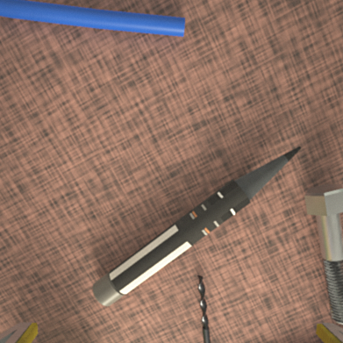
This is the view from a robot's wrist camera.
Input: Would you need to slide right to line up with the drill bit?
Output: yep
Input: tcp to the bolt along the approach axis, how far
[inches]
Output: about 0.8 inches
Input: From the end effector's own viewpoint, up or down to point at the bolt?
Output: up
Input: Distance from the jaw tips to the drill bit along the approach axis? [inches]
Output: about 1.3 inches
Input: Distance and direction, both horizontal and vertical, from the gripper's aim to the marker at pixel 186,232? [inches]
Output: right by 0.2 inches / up by 1.3 inches
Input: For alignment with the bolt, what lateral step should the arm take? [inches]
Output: right by 2.8 inches
